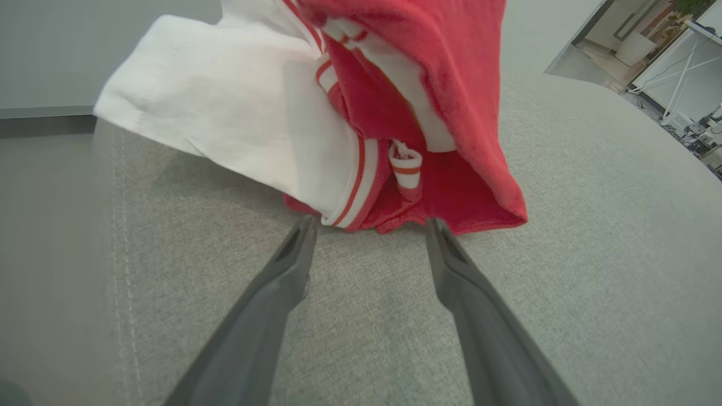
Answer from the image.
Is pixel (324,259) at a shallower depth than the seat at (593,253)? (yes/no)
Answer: Yes.
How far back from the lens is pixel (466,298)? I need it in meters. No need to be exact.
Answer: 0.07 meters.
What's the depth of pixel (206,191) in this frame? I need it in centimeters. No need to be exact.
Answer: 16 centimeters.
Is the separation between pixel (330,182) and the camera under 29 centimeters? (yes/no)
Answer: Yes.
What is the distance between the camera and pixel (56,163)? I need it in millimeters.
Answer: 469 millimeters.
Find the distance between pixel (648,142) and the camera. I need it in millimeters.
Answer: 415 millimeters.
